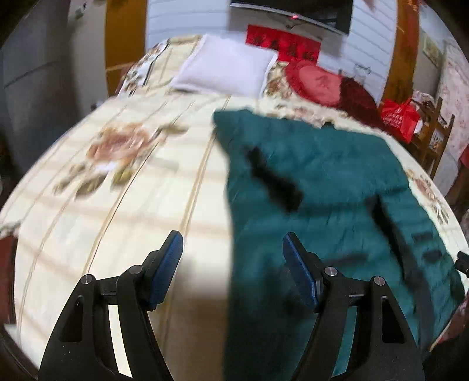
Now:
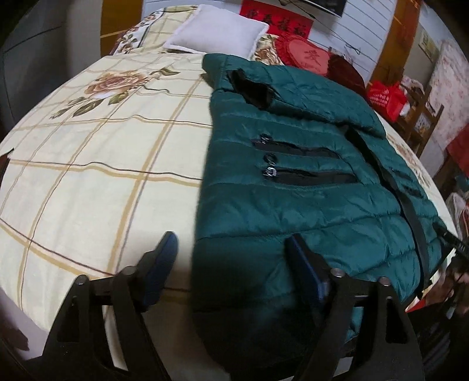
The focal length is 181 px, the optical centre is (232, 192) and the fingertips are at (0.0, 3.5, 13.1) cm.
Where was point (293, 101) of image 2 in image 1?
[323, 195]
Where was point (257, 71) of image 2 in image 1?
[278, 148]
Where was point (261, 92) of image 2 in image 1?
[287, 192]
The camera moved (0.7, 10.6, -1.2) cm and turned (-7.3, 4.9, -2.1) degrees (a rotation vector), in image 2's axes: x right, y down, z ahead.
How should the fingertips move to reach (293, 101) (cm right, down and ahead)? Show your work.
Same point in image 1: (323, 195)
Lens distortion: too large to triangulate
Depth ≈ 21.6 cm
Right of the camera ≈ 8.4 cm
Down from the camera ≈ -12.6 cm
From the fingertips = (right, down, depth) − fingertips = (8.4, -12.6, 21.6) − (0.0, 3.5, 13.1) = (8.4, -16.1, 8.5) cm
Is that point where the fingertips would close? no
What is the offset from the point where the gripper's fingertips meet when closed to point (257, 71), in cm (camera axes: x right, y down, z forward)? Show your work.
Same point in image 1: (278, 148)
Lens distortion: too large to triangulate
Depth ≈ 23.7 cm
Right of the camera ≈ 3.9 cm
Down from the camera ≈ -19.2 cm
From the fingertips = (right, down, depth) − fingertips = (3.9, -19.2, 23.7) − (0.0, 3.5, 13.1) = (3.9, -22.7, 10.6) cm
Is that point where the fingertips would close? no
